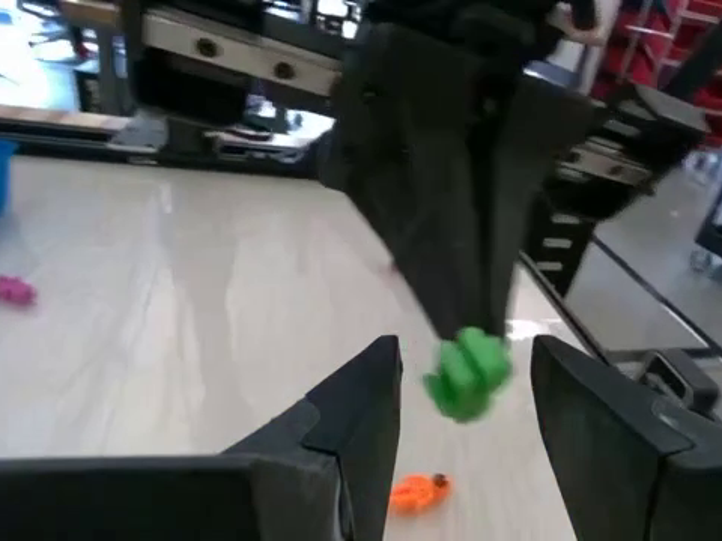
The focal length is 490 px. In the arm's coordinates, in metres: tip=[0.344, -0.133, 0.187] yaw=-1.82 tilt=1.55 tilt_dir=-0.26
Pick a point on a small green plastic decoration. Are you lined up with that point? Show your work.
Small green plastic decoration: at (471, 374)
Spot straight below the gripper: (465, 359)
Error right in the picture ≈ -0.001 m
Error up in the picture ≈ -0.015 m
Picture right, in the arm's axes = (cos(yaw), sin(yaw)) = (cos(-1.82), sin(-1.82)) = (-0.247, -0.969)
Picture up, in the arm's axes = (-sin(yaw), cos(yaw)) = (0.969, -0.247)
Move = error right × picture right + error up × picture up = -0.001 × (-0.247, -0.969) + (-0.015) × (0.969, -0.247) = (-0.014, 0.005) m
Target = tip + move = (0.344, -0.133) + (-0.014, 0.005) = (0.330, -0.128) m
Distance to move = √((-0.014)² + 0.005²) = 0.015 m
Lined up (within 0.02 m)? 0.015 < 0.02, so yes
